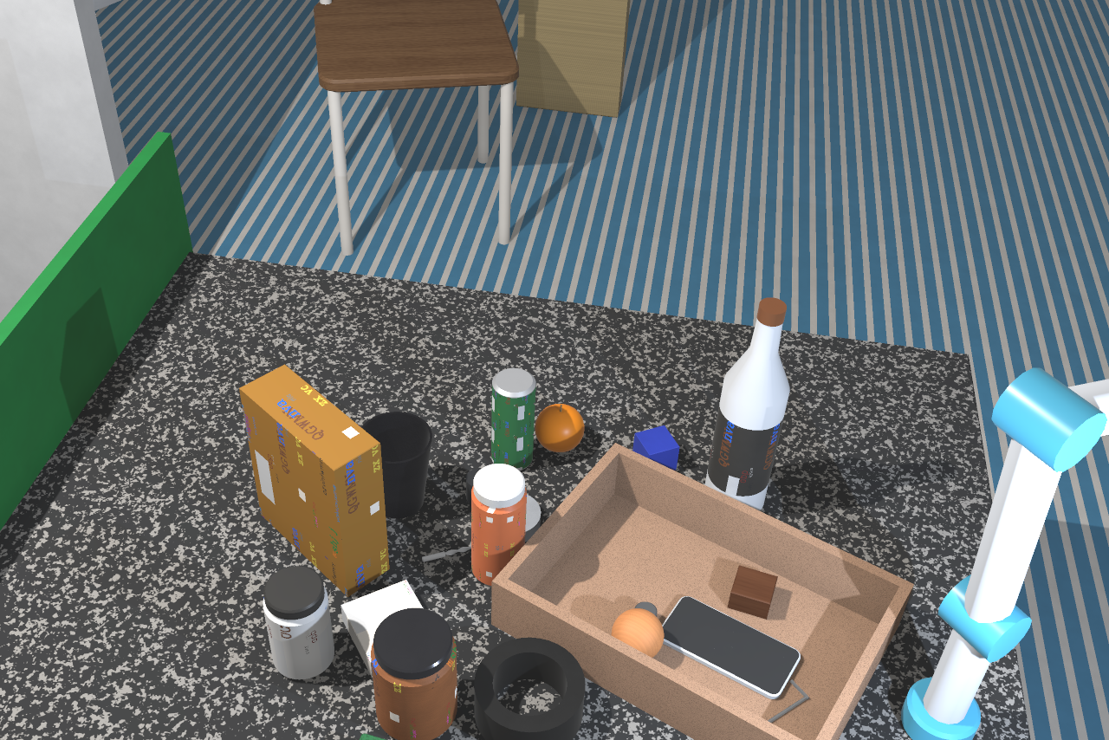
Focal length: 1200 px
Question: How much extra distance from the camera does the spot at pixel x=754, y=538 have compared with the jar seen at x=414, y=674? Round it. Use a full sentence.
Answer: Compared with the jar seen at x=414, y=674, the spot at pixel x=754, y=538 is farther from the lens by 25 cm.

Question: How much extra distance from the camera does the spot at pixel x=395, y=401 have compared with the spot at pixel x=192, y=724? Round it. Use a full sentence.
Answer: Compared with the spot at pixel x=192, y=724, the spot at pixel x=395, y=401 is farther from the lens by 38 cm.

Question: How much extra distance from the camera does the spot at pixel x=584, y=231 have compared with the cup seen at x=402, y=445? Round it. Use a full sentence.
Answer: Compared with the cup seen at x=402, y=445, the spot at pixel x=584, y=231 is farther from the lens by 154 cm.

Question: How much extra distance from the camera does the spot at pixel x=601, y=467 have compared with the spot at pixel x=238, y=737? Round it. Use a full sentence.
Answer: Compared with the spot at pixel x=238, y=737, the spot at pixel x=601, y=467 is farther from the lens by 21 cm.

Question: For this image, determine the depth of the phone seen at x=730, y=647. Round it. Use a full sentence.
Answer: From the viewpoint of this photo, the phone seen at x=730, y=647 is 131 cm away.

